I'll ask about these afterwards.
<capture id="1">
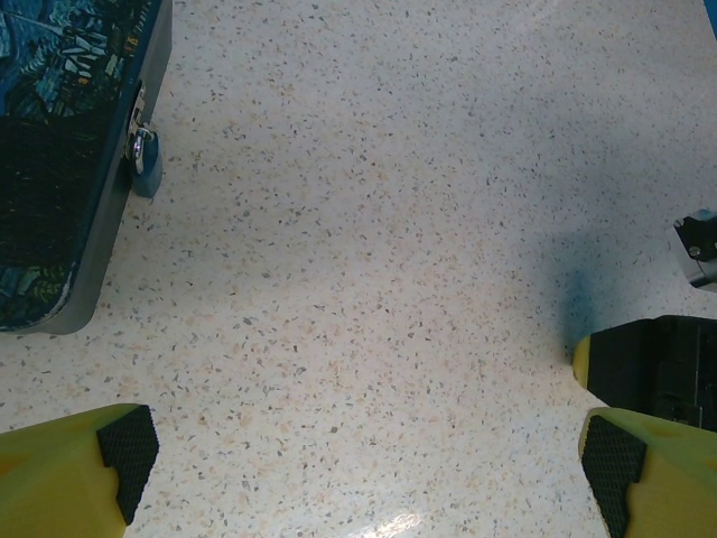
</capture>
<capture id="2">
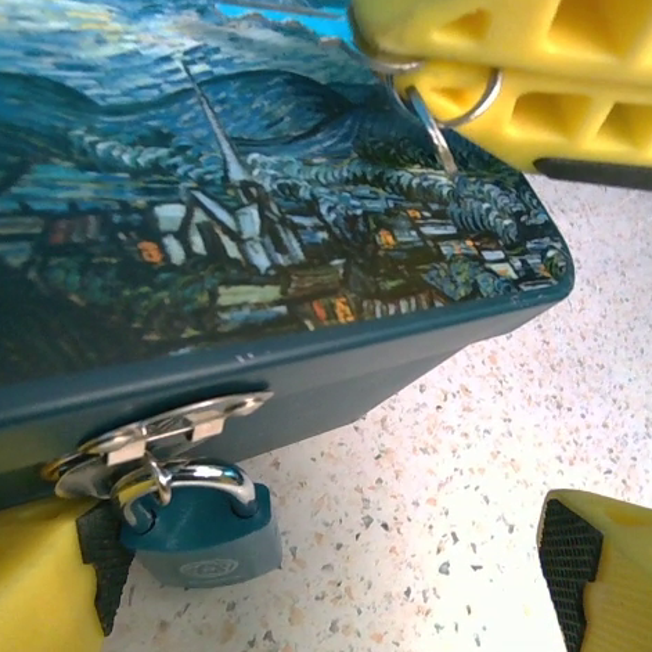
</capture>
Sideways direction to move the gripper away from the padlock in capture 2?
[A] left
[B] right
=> B
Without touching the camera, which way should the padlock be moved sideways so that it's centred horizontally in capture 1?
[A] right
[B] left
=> A
